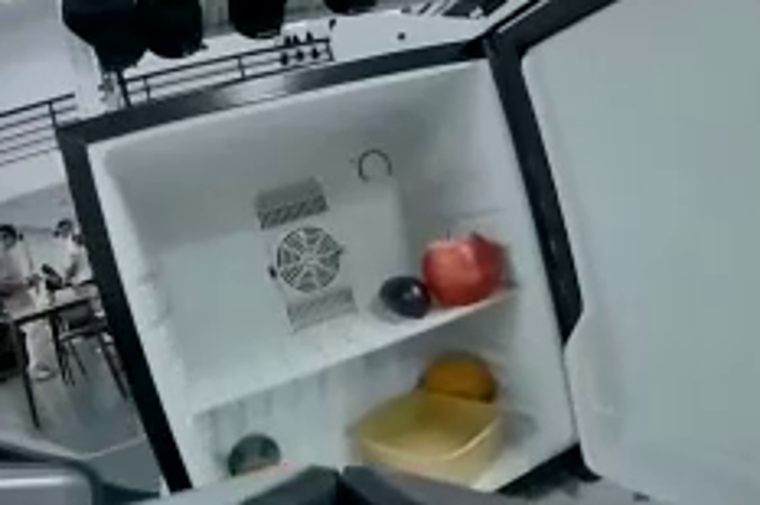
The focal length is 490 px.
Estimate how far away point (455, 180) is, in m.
0.57
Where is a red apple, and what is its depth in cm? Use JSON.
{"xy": [461, 272], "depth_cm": 48.6}
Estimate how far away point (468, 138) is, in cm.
52.7
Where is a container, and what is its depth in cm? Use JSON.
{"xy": [448, 438], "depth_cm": 55.3}
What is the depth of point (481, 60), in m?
0.47
